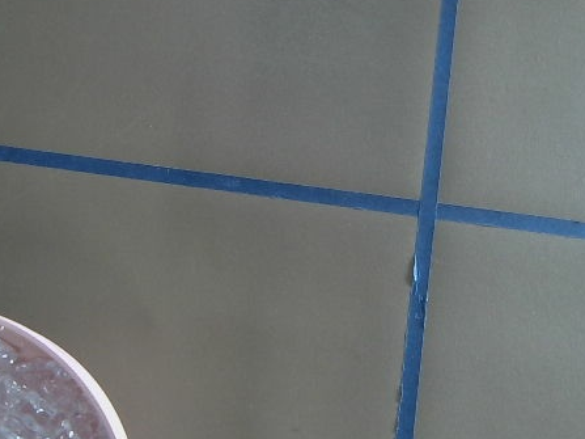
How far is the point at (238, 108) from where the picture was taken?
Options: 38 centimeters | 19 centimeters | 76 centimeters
38 centimeters
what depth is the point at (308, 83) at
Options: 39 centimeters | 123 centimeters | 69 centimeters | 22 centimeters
39 centimeters
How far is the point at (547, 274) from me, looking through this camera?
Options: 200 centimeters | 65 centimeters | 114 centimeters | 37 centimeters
37 centimeters
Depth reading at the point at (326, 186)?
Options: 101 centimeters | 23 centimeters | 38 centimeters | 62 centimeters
38 centimeters
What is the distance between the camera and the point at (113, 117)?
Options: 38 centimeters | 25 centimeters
38 centimeters
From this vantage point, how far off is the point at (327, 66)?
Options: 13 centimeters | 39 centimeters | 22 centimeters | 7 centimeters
39 centimeters
